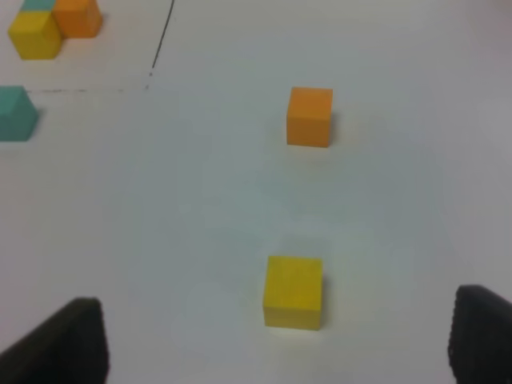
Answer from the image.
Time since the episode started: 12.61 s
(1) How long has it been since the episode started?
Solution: It has been 12.61 seconds since the episode started.
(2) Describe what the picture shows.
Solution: Several orange, yellow and teal blocks sit on a pale surface, with two dark gripper tips at the lower corners.
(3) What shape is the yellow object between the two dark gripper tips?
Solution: It is shaped like a cube.
(4) How far forward is the teal cube at pixel column 16, row 114, measured from the fingertips along where the gripper points?
Solution: 34.7 cm
(5) By how much, and which way, is the teal cube at pixel column 16, row 114 off to the side of the gripper?
Solution: left by 21.1 cm
(6) Find which of the yellow cube at pixel column 294, row 292 and the orange cube at pixel column 310, row 118 is closer to the robot's fingertips.
Solution: the yellow cube
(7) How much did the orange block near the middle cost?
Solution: I can't tell its price from the photo.
